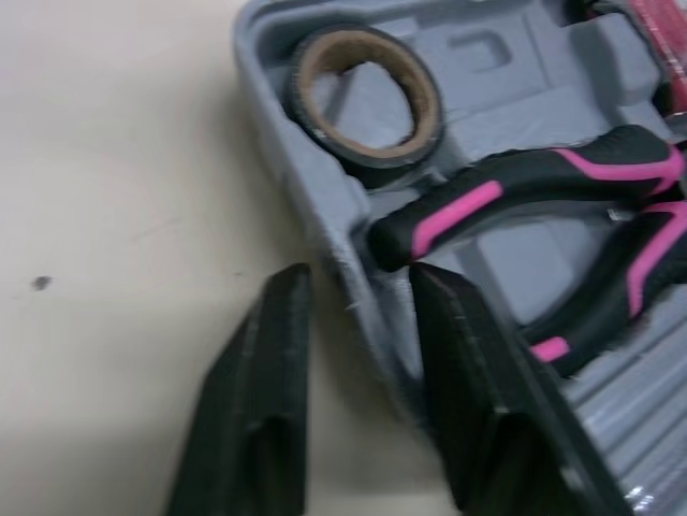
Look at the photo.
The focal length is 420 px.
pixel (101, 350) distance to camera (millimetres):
94
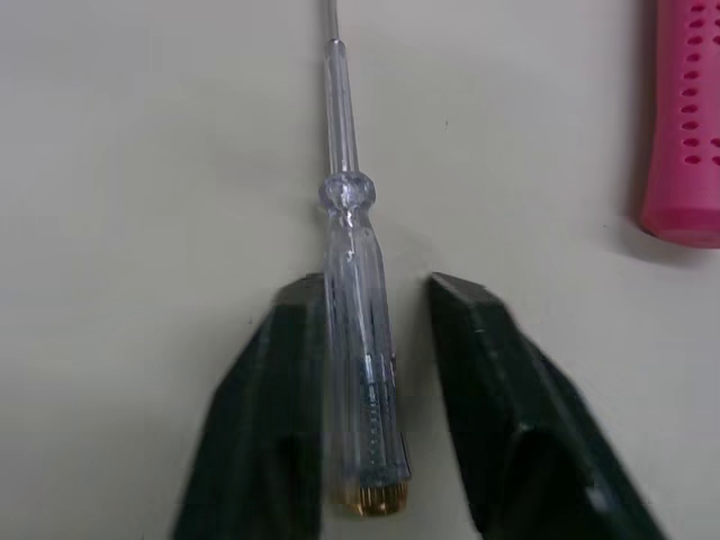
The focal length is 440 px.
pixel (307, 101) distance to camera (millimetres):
112
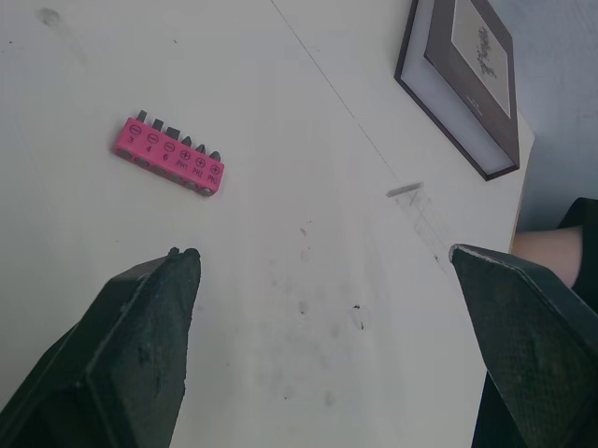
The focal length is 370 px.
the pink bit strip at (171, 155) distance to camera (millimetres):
159
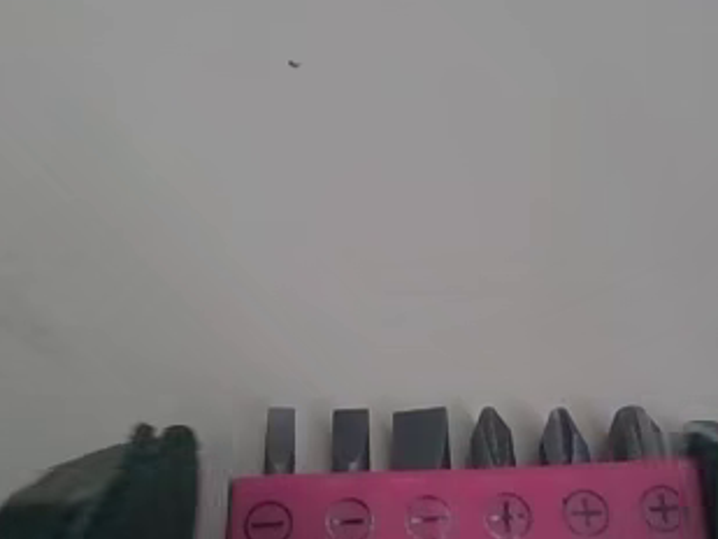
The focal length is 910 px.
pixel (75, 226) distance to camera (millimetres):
115
